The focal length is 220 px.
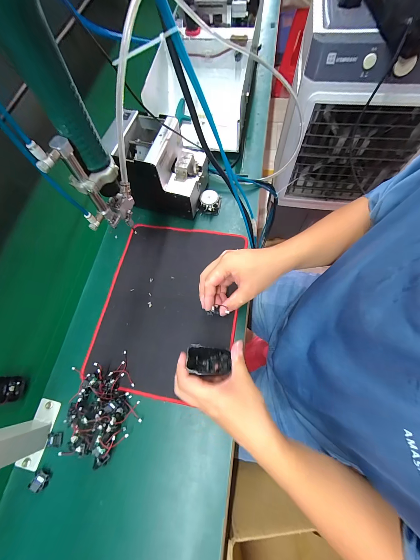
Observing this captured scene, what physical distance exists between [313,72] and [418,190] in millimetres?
497

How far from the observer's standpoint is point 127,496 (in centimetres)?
33.8

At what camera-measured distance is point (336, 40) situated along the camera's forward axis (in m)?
0.496

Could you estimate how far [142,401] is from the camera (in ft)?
1.253

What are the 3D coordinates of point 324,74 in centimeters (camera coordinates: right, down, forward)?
(27.8, -49.8, 53.4)

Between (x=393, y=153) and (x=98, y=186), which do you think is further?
(x=393, y=153)

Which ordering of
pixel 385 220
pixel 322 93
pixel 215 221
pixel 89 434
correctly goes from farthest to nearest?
pixel 322 93 > pixel 215 221 > pixel 89 434 > pixel 385 220

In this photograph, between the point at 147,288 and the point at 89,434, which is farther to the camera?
the point at 147,288

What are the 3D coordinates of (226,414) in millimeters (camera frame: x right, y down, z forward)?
(22, 179, 292)

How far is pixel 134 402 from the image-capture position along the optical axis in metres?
0.380

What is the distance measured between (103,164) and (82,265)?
364mm

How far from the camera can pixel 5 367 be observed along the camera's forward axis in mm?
438

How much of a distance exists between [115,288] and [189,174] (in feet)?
0.909

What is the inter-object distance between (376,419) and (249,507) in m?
0.379

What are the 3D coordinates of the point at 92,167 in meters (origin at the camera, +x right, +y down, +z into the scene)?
(-0.128, -0.122, 0.240)

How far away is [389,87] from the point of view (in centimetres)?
52.2

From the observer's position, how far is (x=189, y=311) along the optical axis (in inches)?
17.23

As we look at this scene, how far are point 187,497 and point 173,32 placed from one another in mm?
556

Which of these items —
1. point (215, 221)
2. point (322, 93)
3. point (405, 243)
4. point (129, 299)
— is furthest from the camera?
point (322, 93)

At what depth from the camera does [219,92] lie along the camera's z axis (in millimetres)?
601

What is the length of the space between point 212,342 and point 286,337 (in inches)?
5.80

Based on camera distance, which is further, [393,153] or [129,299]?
[393,153]

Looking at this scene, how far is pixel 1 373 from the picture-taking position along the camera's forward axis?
43.0cm
